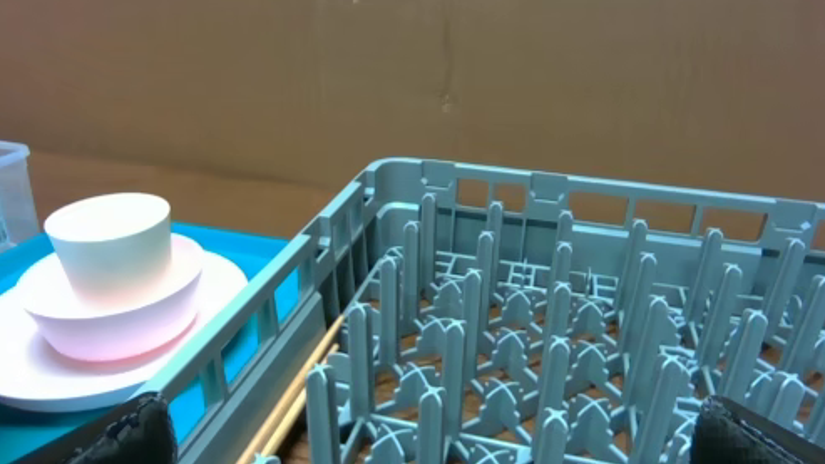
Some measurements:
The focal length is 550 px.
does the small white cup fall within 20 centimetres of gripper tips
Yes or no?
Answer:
No
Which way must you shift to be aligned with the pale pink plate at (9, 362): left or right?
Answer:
Left
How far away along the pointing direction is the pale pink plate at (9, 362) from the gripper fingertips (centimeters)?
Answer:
About 20.3 centimetres
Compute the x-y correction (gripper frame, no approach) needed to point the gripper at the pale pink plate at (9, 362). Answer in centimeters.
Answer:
Left 27.2 centimetres, then down 15.3 centimetres
